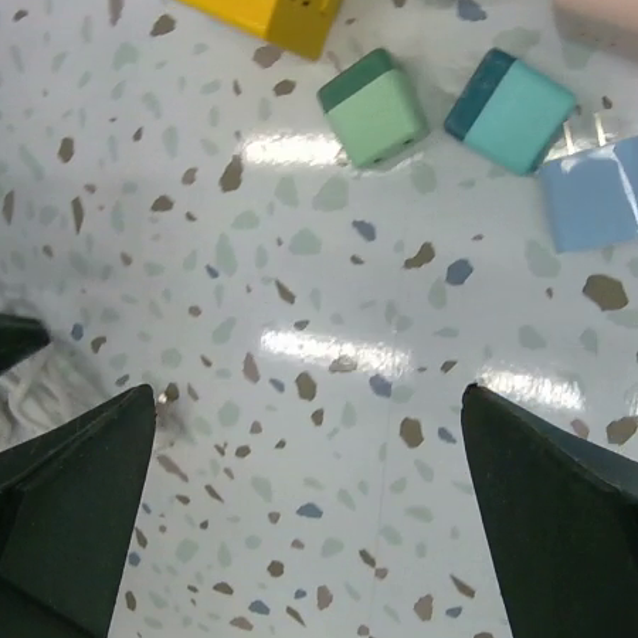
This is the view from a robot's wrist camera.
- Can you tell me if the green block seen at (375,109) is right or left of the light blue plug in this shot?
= left
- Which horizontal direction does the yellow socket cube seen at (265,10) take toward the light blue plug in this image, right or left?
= right
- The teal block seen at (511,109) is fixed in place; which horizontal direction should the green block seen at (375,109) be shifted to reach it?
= right
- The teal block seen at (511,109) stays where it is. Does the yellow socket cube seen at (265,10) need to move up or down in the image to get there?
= down
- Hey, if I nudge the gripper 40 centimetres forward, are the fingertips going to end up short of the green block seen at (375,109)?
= Nope.
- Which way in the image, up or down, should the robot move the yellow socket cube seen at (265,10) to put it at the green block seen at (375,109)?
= down
